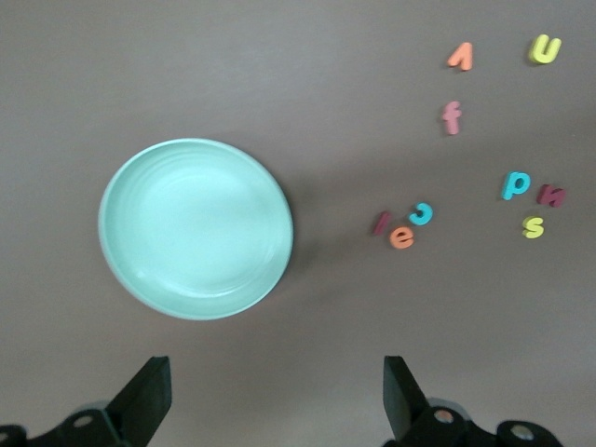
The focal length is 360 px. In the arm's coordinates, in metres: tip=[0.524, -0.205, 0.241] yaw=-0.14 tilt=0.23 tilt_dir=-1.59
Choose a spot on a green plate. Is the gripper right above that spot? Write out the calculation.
Green plate: pixel (196, 218)
Where the gripper would land: (284, 222)
Offset right in the image ≈ -0.095 m
Offset up in the image ≈ 0.002 m
Image right, in the arm's axes = (cos(yaw), sin(yaw)) = (cos(-0.14), sin(-0.14)) = (0.990, -0.140)
Image up, in the arm's axes = (-sin(yaw), cos(yaw)) = (0.140, 0.990)
Move = offset right × image right + offset up × image up = -0.095 × (0.990, -0.140) + 0.002 × (0.140, 0.990) = (-0.094, 0.015) m
Goal = tip + move = (0.524, -0.205) + (-0.094, 0.015) = (0.430, -0.190) m
Distance to move = √((-0.094)² + 0.015²) = 0.095 m
Lined up (within 0.02 m)? 0.095 ≥ 0.02, so no
